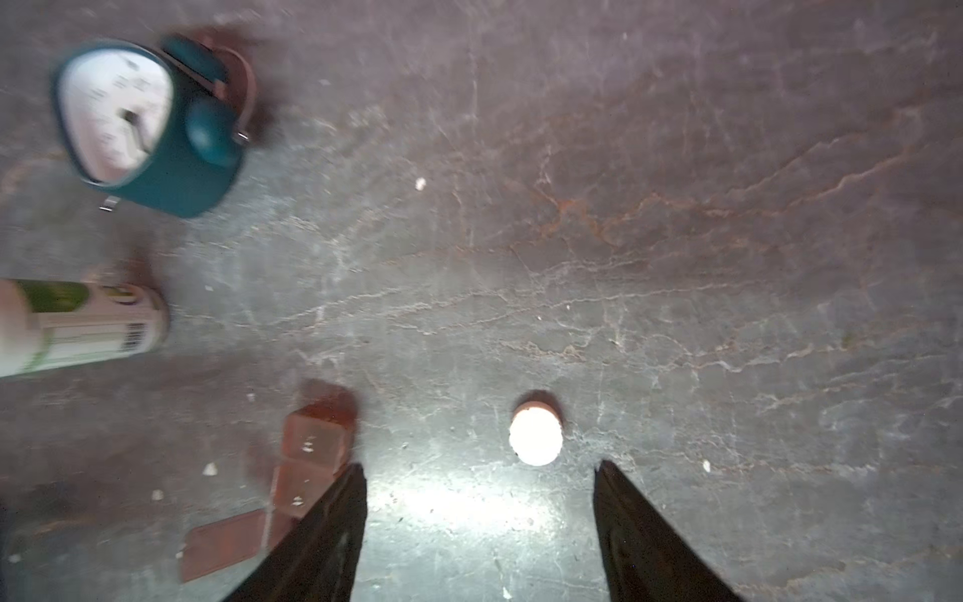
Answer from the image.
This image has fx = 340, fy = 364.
Question: To close the gap between the white cap seen at (536, 425) and the white bottle seen at (82, 316) by moving only the white bottle seen at (82, 316), which way should the arm slide it in the image, right or left?
Answer: right

Question: When the white bottle seen at (82, 316) is pulled away from the white cap seen at (536, 425), which side of the white bottle seen at (82, 316) goes first, right or left?
Answer: left

